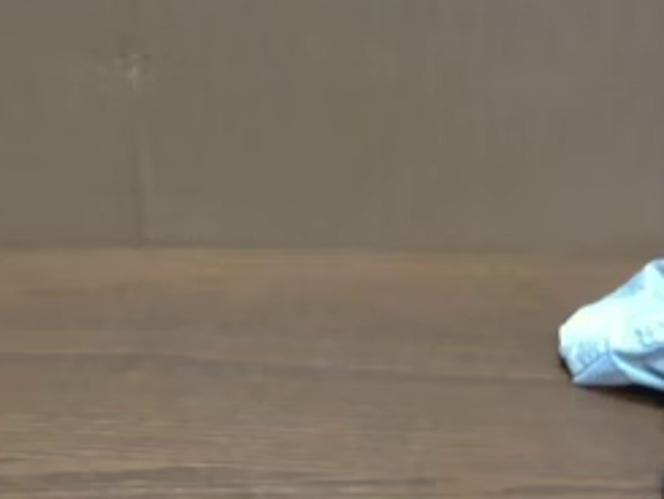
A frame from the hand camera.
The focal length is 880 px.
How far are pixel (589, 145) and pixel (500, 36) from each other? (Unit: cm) ~9.5 centimetres.
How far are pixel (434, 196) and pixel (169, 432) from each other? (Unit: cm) ~27.6 centimetres.
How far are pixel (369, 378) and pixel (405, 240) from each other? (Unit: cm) ~17.3 centimetres.
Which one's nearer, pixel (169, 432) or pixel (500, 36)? Pixel (169, 432).
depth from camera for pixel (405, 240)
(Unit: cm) ~63.6 centimetres.
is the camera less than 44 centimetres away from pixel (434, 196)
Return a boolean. False
